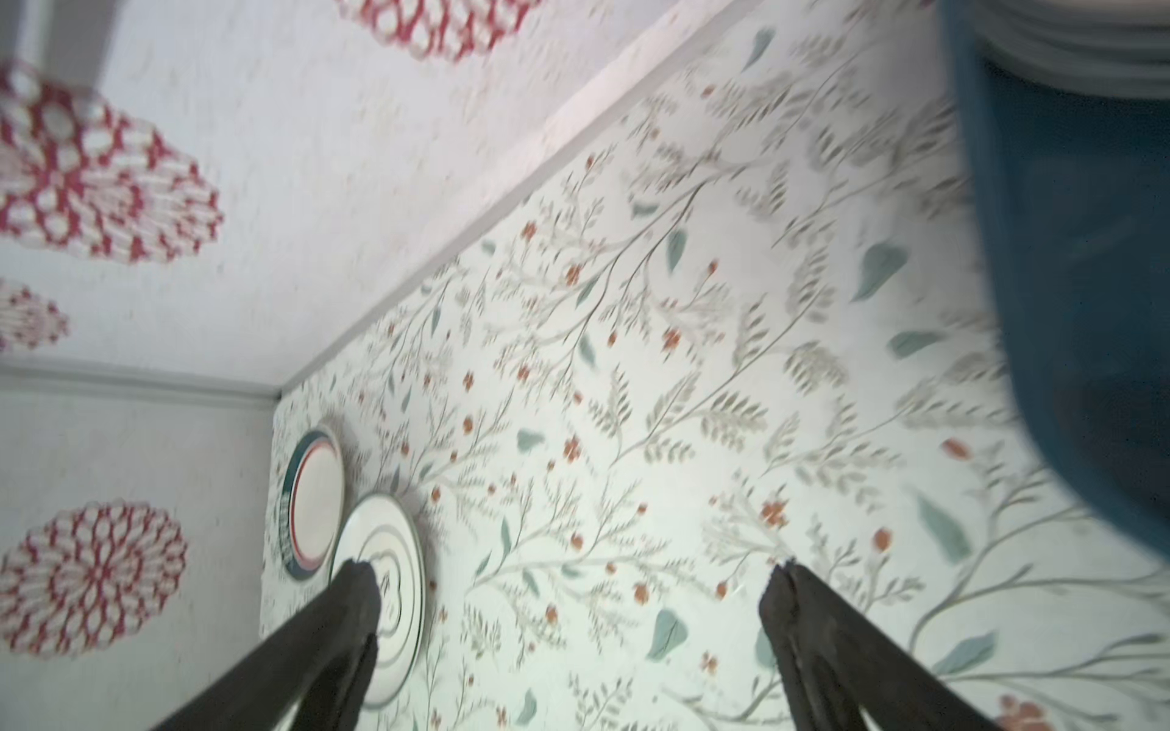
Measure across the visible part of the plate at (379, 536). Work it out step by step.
Physical size: about 16.9 cm
Edge pixels: (360, 502), (405, 679)
Size in the image = sqrt((405 - 360)^2 + (679 - 502)^2) = 183 px
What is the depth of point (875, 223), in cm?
21.7
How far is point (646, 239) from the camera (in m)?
0.302
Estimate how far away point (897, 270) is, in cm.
20.8
